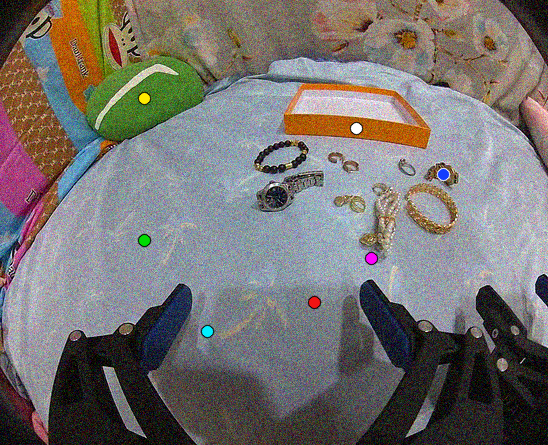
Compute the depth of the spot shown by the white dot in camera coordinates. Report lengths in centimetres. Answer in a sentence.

The spot shown by the white dot sits about 24.1 cm away.

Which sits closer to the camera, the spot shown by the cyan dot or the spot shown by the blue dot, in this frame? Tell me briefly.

Looks like the spot shown by the cyan dot.

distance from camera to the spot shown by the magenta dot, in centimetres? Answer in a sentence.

It's roughly 13.5 cm from the lens.

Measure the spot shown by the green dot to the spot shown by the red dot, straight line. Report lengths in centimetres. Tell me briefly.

Roughly 16.1 cm.

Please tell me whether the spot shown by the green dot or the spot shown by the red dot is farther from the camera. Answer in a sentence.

I'd go with the spot shown by the green dot.

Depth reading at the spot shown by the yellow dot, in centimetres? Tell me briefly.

Roughly 39.7 cm from the viewpoint.

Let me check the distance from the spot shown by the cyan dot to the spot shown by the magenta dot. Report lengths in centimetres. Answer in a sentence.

They're about 12.0 cm apart.

